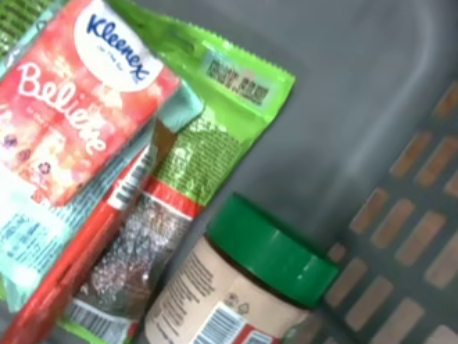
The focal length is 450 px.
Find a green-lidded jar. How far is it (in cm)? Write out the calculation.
Location: (253, 279)
Edge pixels: (182, 264), (287, 337)
Size in the image = √((287 − 182)² + (337 − 264)²) = 128 px
Real size ≈ 5.9 cm
Depth = focal length × real size / size in the image = 450 × 5.9 / 128 = 20.7 cm
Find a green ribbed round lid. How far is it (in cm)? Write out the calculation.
Location: (258, 240)
Edge pixels: (218, 213), (326, 289)
Size in the image = √((326 − 218)² + (289 − 213)²) = 132 px
Real size ≈ 6.1 cm
Depth = focal length × real size / size in the image = 450 × 6.1 / 132 = 20.8 cm
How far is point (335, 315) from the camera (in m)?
0.21
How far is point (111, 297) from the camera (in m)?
0.23
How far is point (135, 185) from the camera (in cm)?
19.9
